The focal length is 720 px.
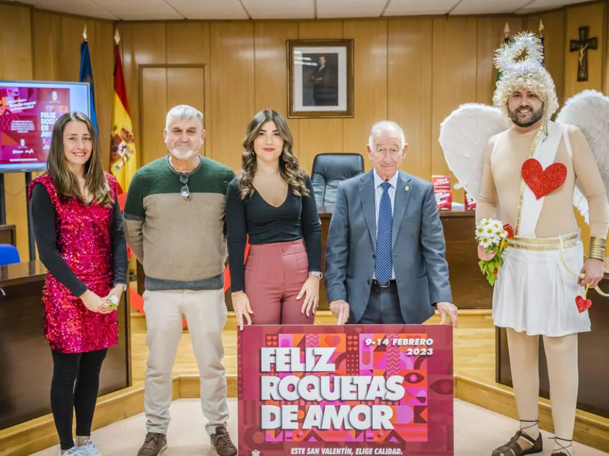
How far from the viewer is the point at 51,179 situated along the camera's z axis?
9.02ft

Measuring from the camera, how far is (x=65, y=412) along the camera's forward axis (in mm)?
2845

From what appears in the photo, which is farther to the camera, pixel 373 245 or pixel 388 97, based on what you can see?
pixel 388 97

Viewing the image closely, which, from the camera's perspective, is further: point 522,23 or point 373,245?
point 522,23

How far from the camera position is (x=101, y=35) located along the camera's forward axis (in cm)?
740

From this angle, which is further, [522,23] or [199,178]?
[522,23]

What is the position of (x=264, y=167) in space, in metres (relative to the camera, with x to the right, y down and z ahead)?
(-0.16, -0.24, 2.86)

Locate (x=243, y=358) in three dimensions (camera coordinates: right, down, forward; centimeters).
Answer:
(-24, 51, 277)

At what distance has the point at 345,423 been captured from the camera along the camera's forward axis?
276cm

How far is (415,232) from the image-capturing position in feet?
9.26

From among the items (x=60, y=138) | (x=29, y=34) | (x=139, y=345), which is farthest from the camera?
(x=29, y=34)

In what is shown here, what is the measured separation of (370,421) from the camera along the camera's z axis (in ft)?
9.07

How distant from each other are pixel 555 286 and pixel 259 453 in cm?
134

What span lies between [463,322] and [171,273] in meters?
2.93

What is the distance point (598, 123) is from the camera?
9.48 ft

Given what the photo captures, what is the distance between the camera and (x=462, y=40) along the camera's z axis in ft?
24.6

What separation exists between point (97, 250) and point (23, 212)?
14.3 feet

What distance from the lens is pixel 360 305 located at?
111 inches

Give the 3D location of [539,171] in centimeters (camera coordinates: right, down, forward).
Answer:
(93, -22, 284)

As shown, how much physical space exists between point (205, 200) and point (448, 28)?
533 cm

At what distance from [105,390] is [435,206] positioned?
6.60 feet

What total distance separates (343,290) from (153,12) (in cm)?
510

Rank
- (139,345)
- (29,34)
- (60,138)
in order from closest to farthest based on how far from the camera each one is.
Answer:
(60,138) < (139,345) < (29,34)
